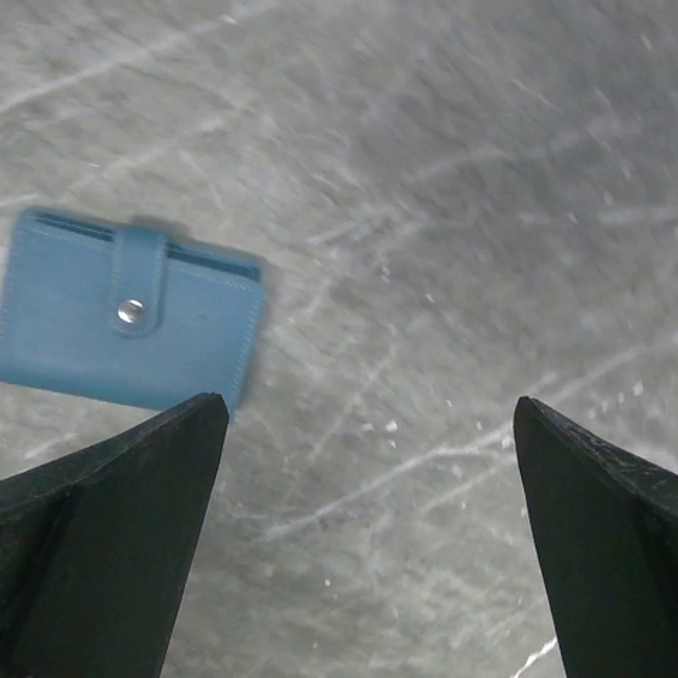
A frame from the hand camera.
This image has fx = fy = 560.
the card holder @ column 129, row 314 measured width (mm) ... 104
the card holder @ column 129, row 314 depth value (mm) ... 239
